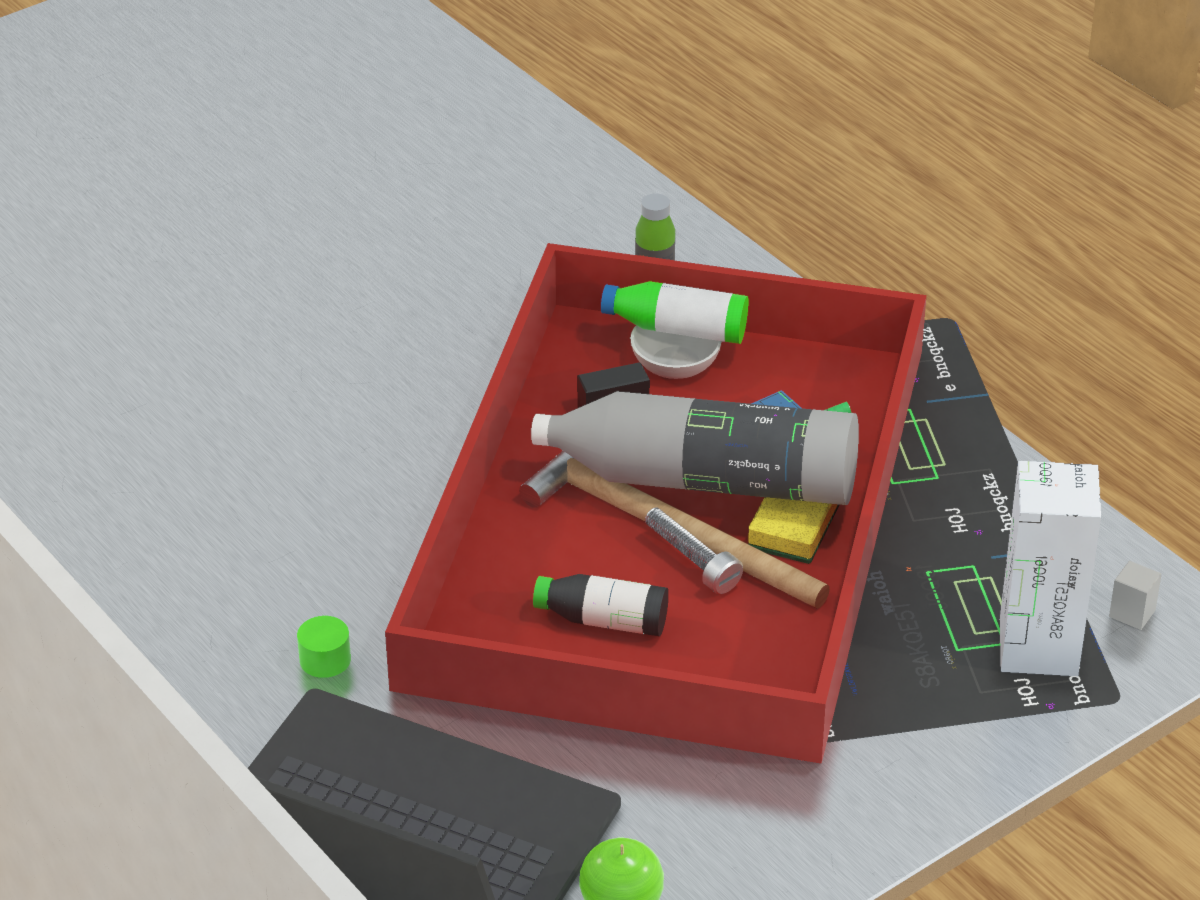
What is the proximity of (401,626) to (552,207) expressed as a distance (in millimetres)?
759

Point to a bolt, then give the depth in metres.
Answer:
(712, 564), 2.723 metres

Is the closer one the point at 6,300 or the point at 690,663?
the point at 690,663

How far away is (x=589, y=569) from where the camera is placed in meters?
2.774

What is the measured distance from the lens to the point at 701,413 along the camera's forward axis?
9.089 feet

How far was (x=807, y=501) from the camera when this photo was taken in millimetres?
2805

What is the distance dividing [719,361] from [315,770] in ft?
2.278

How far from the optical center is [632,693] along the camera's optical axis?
2584 millimetres

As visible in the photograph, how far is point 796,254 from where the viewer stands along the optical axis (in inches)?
185.27

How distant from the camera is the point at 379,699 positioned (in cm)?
264.9

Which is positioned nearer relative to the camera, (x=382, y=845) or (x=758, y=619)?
(x=382, y=845)

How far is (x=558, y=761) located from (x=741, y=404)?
41.2 centimetres

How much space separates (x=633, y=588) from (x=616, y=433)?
0.170 m

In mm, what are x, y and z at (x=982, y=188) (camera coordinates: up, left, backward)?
(435, -637, -4843)

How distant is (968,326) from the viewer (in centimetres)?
456.1

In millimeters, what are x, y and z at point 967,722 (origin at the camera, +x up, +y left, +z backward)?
(-246, -331, -2623)

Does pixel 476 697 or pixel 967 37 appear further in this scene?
pixel 967 37

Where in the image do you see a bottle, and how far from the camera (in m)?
[604,602], 2.683 m

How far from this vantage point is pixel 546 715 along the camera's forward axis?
262.8 centimetres
